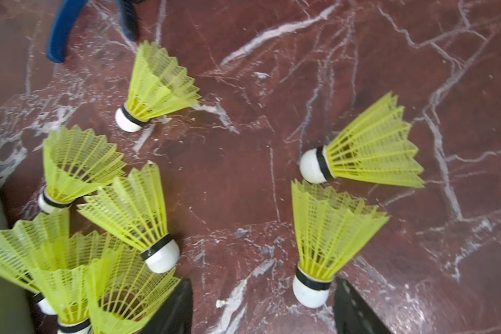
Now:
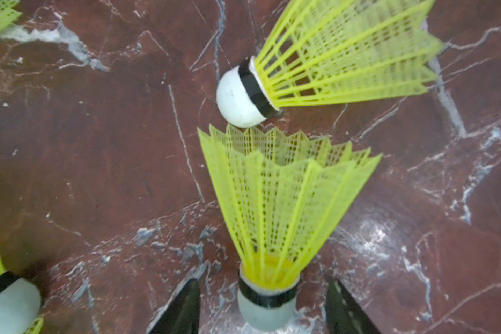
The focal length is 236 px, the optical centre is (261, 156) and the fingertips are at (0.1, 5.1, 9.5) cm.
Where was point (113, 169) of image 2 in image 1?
[230, 190]
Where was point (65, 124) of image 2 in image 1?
[209, 158]
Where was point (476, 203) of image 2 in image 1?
[464, 268]
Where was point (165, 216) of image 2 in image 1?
[255, 224]
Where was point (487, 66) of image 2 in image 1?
[483, 176]
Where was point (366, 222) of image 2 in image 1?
[382, 261]
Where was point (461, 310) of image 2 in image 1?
out of view
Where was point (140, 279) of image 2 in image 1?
[234, 259]
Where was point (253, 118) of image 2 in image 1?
[319, 179]
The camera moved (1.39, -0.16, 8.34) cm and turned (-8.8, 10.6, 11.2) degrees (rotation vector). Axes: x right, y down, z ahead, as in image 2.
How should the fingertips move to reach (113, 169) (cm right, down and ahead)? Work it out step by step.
In image 1: (230, 190)
Lens distortion: small
With the camera's turn undone = (230, 190) rotated by (8.8, -10.6, -11.2) degrees = (189, 164)
Disparity in x = 189 - 113 = 76 px
Pixels from centre = 189 - 261 = -72 px
Depth = (focal length · move right - pixels from centre · move ahead) / disparity = (236 · 1.39 - (-72) · 8.34) / 76 = (328.04 - (-600.48)) / 76 = 928.52 / 76 = 12.2 cm
Right of the camera = (x - centre x) · depth / focal length = (113 - 261) · 12.2 / 236 = -7.7 cm
Down from the camera = (y - centre y) · depth / focal length = (169 - 156) · 12.2 / 236 = 0.7 cm
Offset = (right, down, depth) - fingertips = (-7.7, 0.7, 12.2) - (0.1, 5.1, 9.5) = (-7.8, -4.4, 2.7) cm
If I closed now, would that point be between the fingertips? no
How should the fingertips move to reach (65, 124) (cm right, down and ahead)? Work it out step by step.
In image 1: (209, 158)
Lens distortion: small
With the camera's turn undone = (209, 158) rotated by (8.8, -10.6, -11.2) degrees = (158, 136)
Disparity in x = 158 - 65 = 93 px
Pixels from centre = 158 - 261 = -103 px
Depth = (focal length · move right - pixels from centre · move ahead) / disparity = (236 · 1.39 - (-103) · 8.34) / 93 = (328.04 - (-859.02)) / 93 = 1187.06 / 93 = 12.8 cm
Right of the camera = (x - centre x) · depth / focal length = (65 - 261) · 12.8 / 236 = -10.6 cm
Down from the camera = (y - centre y) · depth / focal length = (124 - 156) · 12.8 / 236 = -1.7 cm
Offset = (right, down, depth) - fingertips = (-10.6, -1.7, 12.8) - (0.1, 5.1, 9.5) = (-10.7, -6.8, 3.3) cm
If I closed now, would that point be between the fingertips? no
